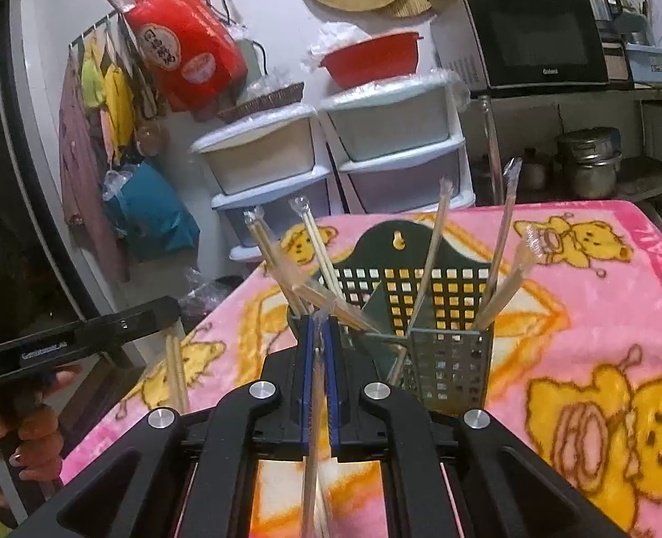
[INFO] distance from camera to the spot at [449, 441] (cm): 6.8
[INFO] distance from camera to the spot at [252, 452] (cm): 6.4
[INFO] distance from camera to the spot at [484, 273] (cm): 25.8
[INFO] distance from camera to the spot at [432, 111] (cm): 69.5
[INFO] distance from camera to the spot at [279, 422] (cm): 7.2
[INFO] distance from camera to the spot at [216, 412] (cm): 6.9
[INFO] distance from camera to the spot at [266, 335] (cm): 45.5
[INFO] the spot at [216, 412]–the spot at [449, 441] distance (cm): 5.7
